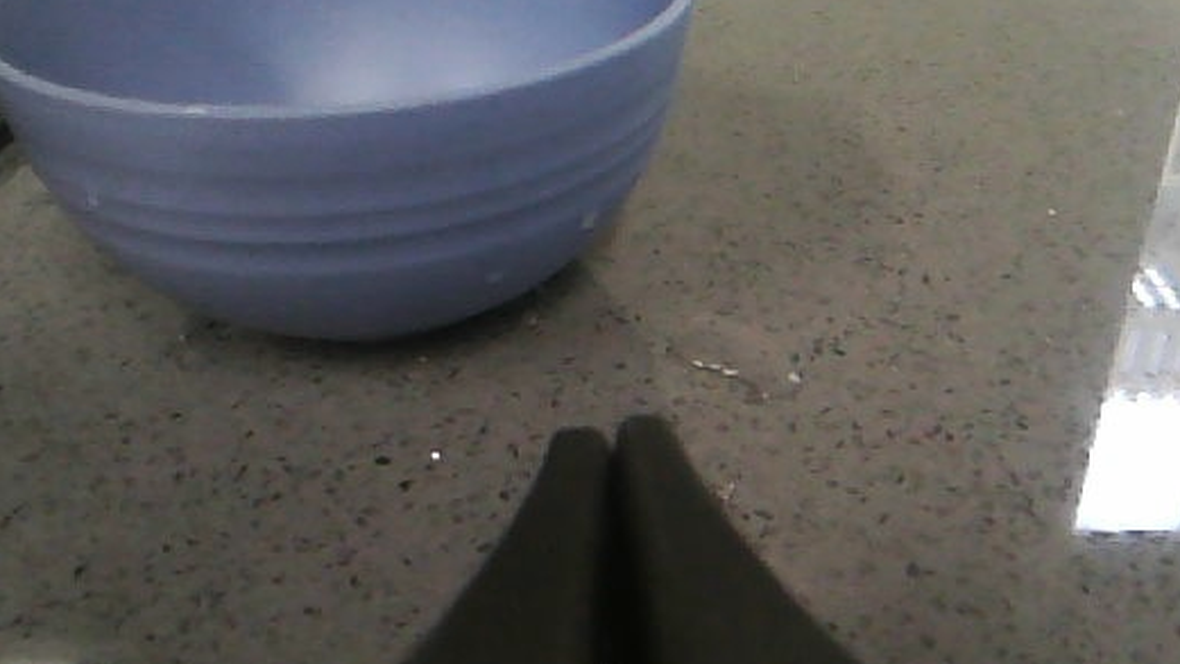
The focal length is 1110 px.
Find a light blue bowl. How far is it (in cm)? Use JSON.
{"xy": [343, 118], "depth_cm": 17.8}
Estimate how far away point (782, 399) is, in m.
0.230
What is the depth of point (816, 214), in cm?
30.0
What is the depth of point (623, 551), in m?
0.092
